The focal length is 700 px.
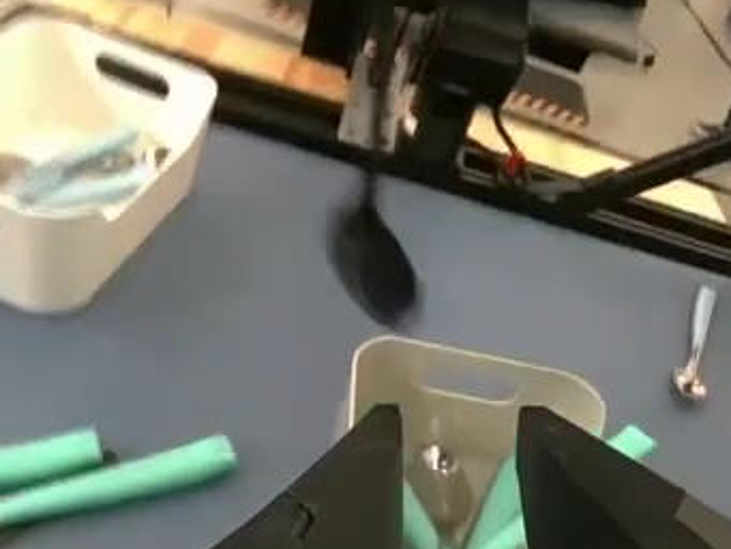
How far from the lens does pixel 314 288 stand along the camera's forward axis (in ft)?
1.600

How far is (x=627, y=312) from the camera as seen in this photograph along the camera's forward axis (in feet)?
1.867

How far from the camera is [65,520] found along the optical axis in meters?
0.320

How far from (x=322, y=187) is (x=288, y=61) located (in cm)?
20.6

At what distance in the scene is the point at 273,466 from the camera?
0.371m

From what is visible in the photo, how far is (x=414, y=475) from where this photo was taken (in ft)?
1.227

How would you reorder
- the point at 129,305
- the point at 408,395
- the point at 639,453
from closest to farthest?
the point at 639,453, the point at 408,395, the point at 129,305

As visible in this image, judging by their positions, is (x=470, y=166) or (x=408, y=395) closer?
(x=408, y=395)

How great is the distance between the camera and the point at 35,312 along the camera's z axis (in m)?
0.406

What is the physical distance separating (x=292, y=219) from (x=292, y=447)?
8.14 inches

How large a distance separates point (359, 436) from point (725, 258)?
675mm

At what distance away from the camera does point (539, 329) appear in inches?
20.55

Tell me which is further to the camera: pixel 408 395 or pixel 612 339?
pixel 612 339

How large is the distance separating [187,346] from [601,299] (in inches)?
13.48

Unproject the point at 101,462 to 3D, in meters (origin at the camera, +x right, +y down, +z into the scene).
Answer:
(-0.130, 0.093, 0.344)

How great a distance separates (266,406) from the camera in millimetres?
401

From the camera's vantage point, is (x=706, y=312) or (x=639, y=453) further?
(x=706, y=312)

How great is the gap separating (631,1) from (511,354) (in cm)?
33.5

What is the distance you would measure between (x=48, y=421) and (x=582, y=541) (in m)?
0.340

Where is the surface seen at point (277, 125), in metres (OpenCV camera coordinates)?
(-0.075, -0.128, 0.615)

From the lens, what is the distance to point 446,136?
24.06 inches

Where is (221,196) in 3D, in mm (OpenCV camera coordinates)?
(-108, -58, 537)

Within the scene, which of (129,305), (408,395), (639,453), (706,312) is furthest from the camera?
(706,312)
